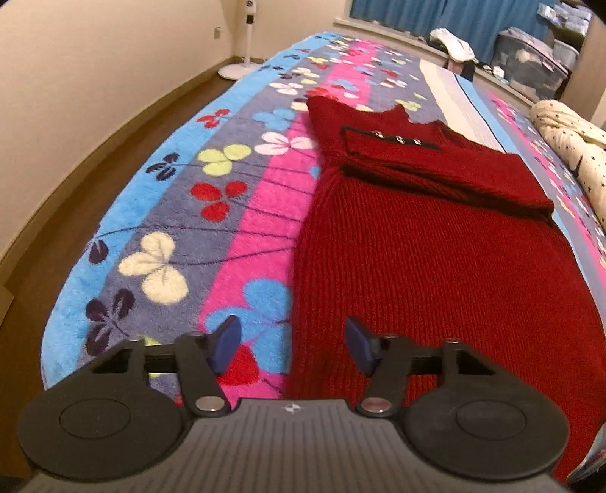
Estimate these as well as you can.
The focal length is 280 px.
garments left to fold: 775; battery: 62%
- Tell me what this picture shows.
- A black two-fingered gripper is in front of a bed with a colourful floral cover, on which a dark red knitted garment is spread out, with blue curtains and storage containers in the background.
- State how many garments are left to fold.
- There are 775 garments left to fold.
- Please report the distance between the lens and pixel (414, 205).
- Pixel (414, 205) appears at a camera distance of 0.307 meters.
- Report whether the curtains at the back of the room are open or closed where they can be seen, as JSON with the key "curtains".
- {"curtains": "closed"}
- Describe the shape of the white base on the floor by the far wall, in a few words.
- Round and flat
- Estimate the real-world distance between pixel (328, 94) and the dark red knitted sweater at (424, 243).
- Measured in 3D, the distance from pixel (328, 94) to the dark red knitted sweater at (424, 243) is 0.396 meters.
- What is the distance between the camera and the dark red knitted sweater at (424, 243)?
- The z-distance from the camera to the dark red knitted sweater at (424, 243) is 0.273 meters.
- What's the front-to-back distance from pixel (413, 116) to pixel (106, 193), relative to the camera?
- How much farther pixel (106, 193) is than pixel (413, 116) from the camera: 0.401 meters.
